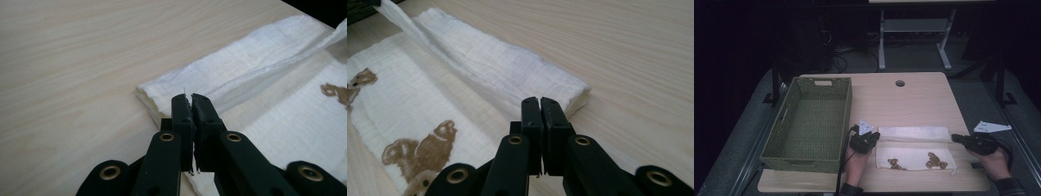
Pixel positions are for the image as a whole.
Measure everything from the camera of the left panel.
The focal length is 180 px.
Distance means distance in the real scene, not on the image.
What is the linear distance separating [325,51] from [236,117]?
0.697 ft

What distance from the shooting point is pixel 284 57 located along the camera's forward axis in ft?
0.792

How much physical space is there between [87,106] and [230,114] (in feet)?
0.456

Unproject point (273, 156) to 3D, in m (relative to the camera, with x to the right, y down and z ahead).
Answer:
(0.090, 0.053, 0.159)

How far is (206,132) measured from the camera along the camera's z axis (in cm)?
7.7

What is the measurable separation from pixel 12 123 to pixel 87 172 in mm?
81

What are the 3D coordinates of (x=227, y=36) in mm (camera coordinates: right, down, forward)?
(80, -91, 261)

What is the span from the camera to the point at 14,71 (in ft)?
0.592

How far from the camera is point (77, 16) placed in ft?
0.813

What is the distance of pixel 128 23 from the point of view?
0.252 meters

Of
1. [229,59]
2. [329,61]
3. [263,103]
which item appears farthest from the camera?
[329,61]

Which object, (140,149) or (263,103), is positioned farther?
(263,103)

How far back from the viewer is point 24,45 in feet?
0.667

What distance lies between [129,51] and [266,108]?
0.559 feet

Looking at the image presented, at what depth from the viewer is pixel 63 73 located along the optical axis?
0.611 ft

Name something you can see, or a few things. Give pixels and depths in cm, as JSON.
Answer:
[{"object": "white cloth", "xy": [262, 61], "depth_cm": 23.2}]

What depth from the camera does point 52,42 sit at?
0.212 metres

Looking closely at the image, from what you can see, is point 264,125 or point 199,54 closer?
point 264,125
